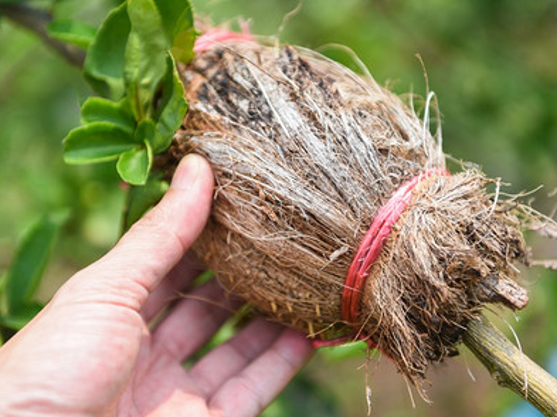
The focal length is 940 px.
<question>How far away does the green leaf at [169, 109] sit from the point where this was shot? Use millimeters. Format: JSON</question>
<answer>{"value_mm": 386}</answer>
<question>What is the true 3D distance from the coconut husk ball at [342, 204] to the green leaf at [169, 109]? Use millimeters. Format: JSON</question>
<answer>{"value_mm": 81}</answer>
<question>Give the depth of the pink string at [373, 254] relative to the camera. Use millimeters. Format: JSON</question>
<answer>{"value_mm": 379}</answer>
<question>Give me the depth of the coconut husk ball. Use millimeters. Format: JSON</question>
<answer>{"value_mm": 380}</answer>
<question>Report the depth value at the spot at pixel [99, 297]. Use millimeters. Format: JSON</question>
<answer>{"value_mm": 372}</answer>
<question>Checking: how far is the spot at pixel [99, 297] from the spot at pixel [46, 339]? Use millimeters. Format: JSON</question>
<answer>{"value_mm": 26}</answer>
